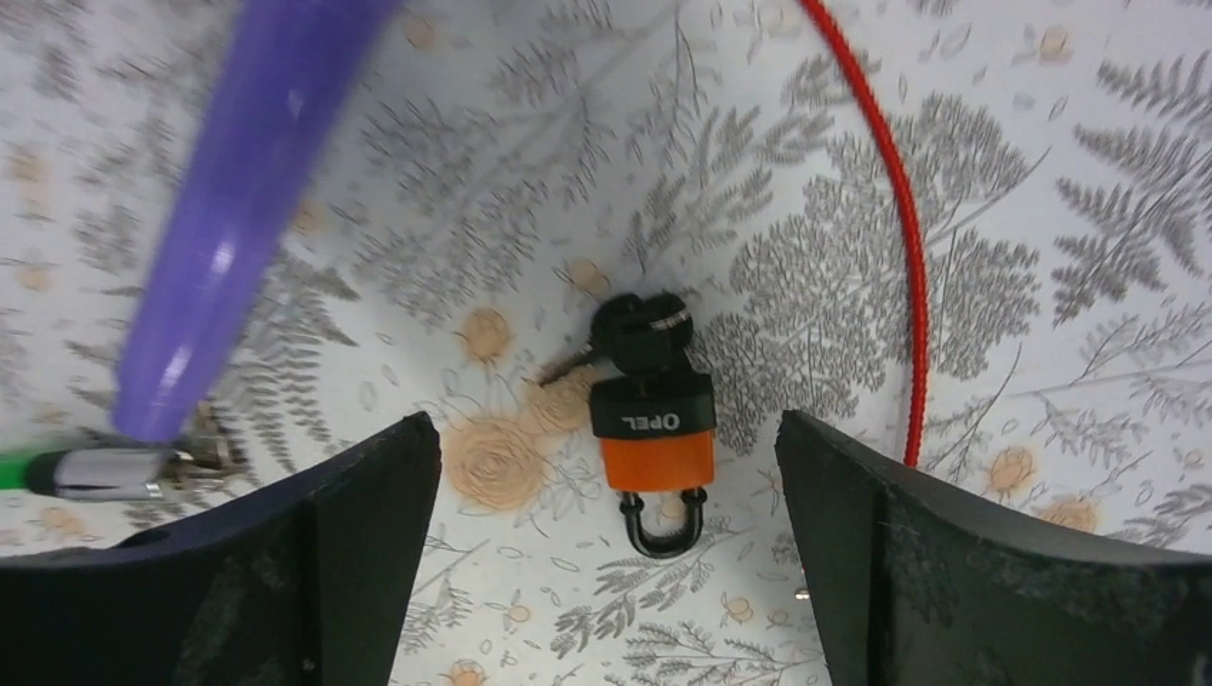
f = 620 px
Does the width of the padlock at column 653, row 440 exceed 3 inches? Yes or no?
No.
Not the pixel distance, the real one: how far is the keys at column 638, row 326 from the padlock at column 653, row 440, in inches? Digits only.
1.6
